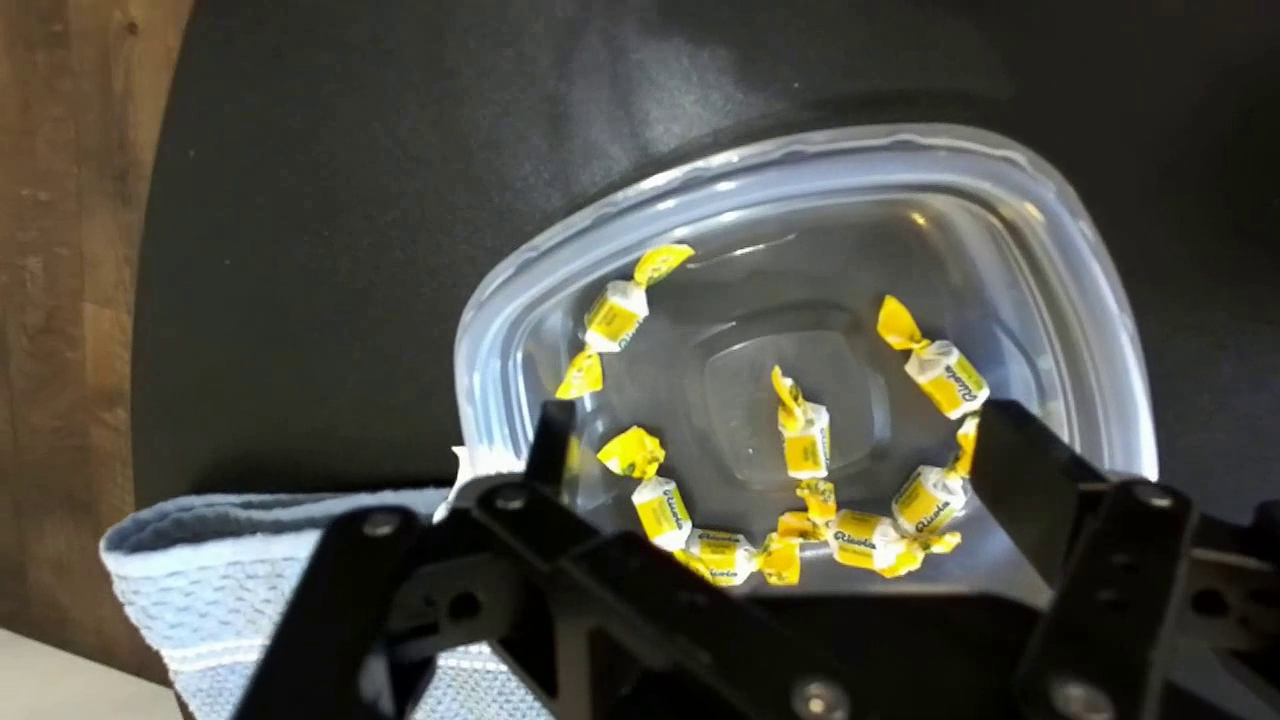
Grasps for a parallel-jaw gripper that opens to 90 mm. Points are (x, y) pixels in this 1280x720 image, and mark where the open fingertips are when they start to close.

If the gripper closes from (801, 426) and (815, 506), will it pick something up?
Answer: No

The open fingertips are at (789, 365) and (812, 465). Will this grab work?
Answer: No

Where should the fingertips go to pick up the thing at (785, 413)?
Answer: [[752, 448], [864, 432]]

